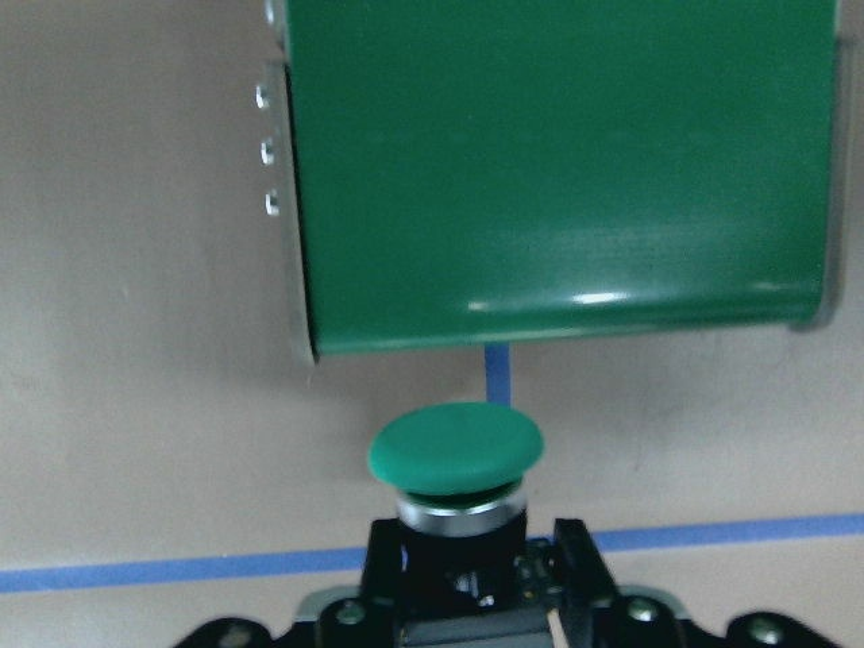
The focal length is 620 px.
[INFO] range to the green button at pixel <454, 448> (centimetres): 15.1
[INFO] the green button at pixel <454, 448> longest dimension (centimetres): 4.2
